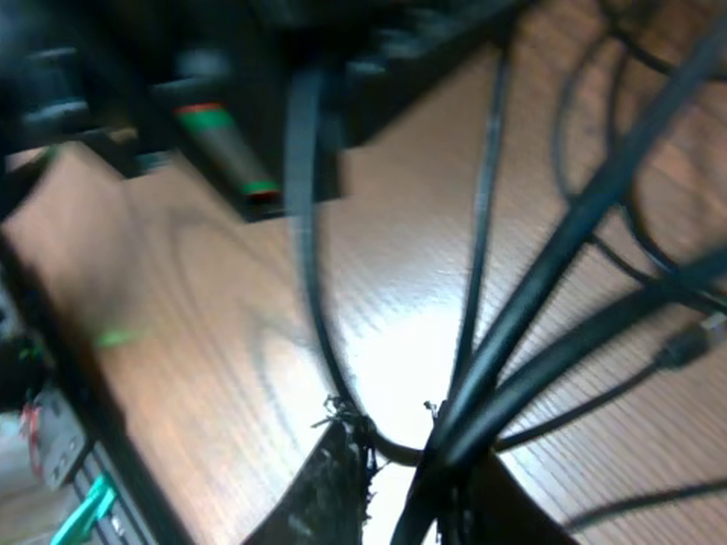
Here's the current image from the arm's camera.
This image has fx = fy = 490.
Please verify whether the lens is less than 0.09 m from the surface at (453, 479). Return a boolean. True
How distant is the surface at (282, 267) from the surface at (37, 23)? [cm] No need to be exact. Approximately 26 cm.
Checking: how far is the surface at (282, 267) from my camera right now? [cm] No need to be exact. Approximately 33 cm.
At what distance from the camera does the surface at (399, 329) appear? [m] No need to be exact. Approximately 0.28 m.
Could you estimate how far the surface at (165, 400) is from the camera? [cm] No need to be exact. Approximately 38 cm.
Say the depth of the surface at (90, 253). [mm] Approximately 436 mm.
